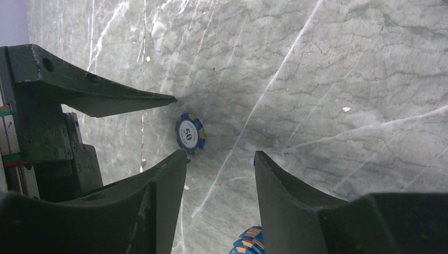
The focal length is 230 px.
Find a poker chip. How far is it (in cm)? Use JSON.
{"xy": [190, 132], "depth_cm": 21.7}
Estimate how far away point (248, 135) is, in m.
0.178
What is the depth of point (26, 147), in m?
0.113
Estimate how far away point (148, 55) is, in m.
0.246
